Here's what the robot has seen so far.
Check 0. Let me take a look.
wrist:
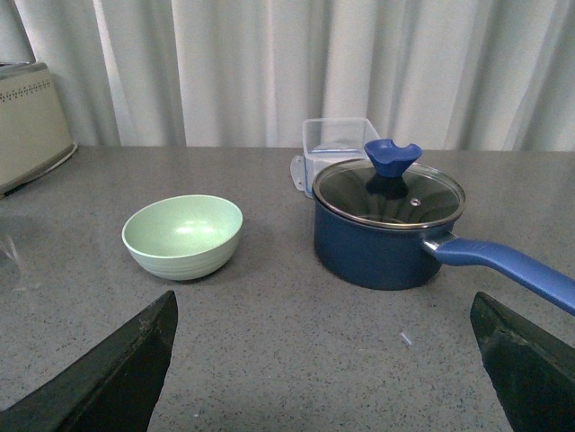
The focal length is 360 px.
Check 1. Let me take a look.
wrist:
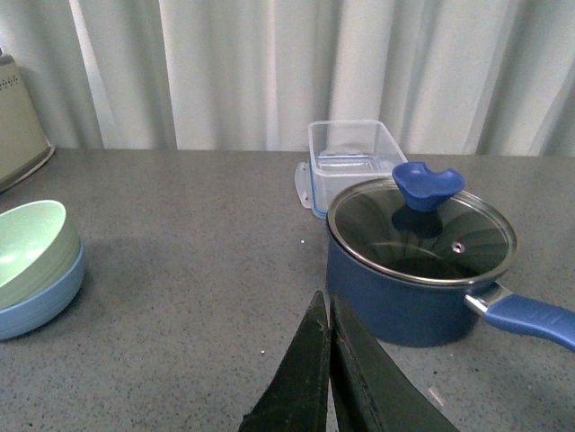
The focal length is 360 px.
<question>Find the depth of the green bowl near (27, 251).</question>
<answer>38.0 centimeters</answer>
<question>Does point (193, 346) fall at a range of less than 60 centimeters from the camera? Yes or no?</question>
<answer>yes</answer>
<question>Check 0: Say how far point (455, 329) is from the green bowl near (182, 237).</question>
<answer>33.2 centimeters</answer>
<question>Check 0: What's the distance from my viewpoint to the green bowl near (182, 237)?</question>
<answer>46.3 centimeters</answer>
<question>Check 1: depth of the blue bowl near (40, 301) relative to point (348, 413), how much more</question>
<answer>23.4 centimeters</answer>
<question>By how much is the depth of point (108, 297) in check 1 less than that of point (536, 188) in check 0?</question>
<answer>23.4 centimeters</answer>
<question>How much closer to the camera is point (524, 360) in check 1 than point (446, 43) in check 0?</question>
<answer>35.5 centimeters</answer>
